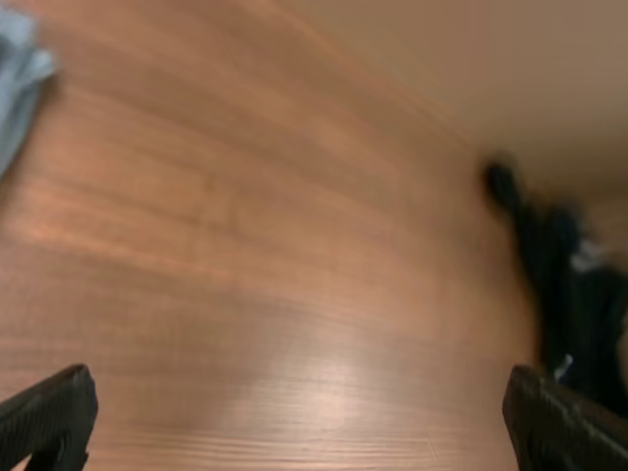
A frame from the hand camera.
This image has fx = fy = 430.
How far is point (166, 88) from me, looking through this camera?
a: 21.6 centimeters b: 74.6 centimeters c: 40.1 centimeters d: 11.6 centimeters
c
Of the two, point (403, 391) and point (459, 185), which one is farther back?
a: point (459, 185) b: point (403, 391)
a
Say how far point (403, 391) is from point (459, 185).
a: 5.4 centimeters b: 36.6 centimeters c: 19.3 centimeters d: 10.2 centimeters
b
What is the distance between point (441, 144) and point (63, 174), measured point to point?
a: 82.4 centimeters b: 56.3 centimeters
b
need distance point (321, 329) to point (198, 261)
a: 26.6 centimeters b: 14.9 centimeters c: 47.5 centimeters d: 8.3 centimeters
b
So how far away from us is point (321, 329) in this picture?
a: 44.1 centimeters b: 27.5 centimeters c: 70.8 centimeters
a
Give me the range from the camera to point (441, 144).
a: 131.6 centimeters b: 246.6 centimeters c: 70.2 centimeters
c
